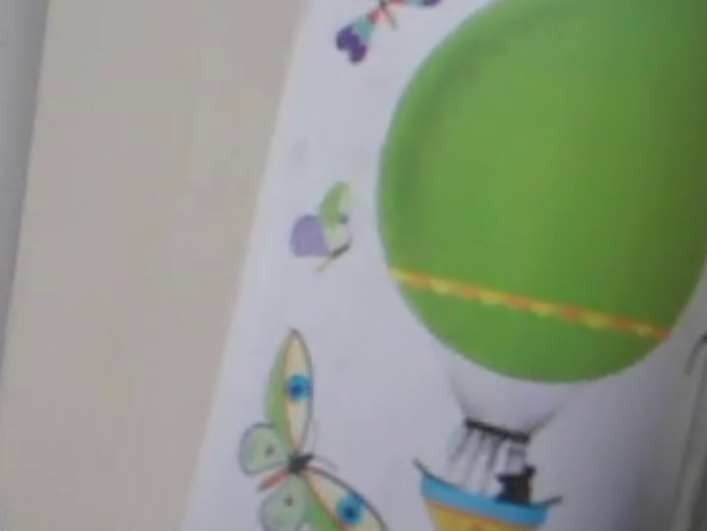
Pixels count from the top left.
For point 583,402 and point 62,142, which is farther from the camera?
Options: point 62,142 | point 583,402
point 62,142
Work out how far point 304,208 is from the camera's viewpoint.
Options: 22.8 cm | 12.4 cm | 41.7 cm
12.4 cm
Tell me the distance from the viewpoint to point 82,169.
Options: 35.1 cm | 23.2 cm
23.2 cm
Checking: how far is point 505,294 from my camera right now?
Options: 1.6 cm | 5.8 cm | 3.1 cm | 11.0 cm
11.0 cm
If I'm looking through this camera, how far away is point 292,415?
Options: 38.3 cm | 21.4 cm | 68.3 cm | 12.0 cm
12.0 cm
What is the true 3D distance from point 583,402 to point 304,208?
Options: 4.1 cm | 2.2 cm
4.1 cm
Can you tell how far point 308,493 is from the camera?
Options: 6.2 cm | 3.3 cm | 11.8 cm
11.8 cm
